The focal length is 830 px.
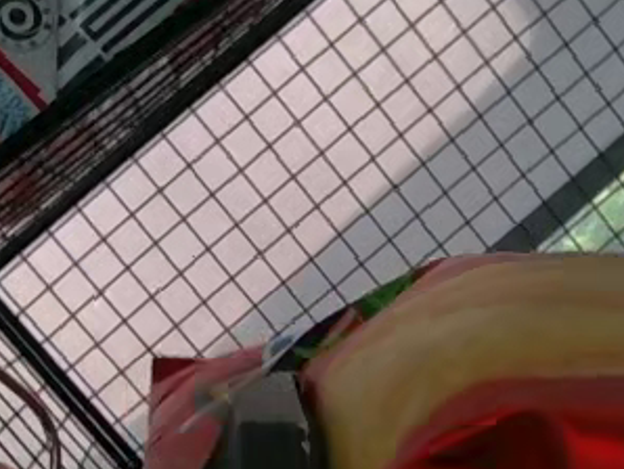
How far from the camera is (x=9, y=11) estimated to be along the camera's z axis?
18.5 cm

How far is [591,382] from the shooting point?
71 mm

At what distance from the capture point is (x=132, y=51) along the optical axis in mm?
189

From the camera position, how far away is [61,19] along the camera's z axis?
189mm

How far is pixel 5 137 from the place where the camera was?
7.71 inches

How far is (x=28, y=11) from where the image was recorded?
0.19m

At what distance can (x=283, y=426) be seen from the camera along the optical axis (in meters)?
0.08
